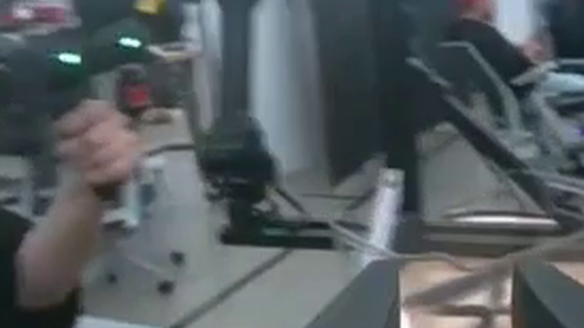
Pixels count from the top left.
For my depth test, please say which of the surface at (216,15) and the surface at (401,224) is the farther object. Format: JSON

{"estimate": "surface at (216,15)"}

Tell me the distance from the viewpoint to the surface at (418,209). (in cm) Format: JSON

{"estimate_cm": 84.2}

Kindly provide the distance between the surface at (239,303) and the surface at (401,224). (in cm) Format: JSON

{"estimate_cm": 235.2}

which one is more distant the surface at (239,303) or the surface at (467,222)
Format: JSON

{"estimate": "surface at (239,303)"}

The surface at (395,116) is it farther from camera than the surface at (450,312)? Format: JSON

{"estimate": true}

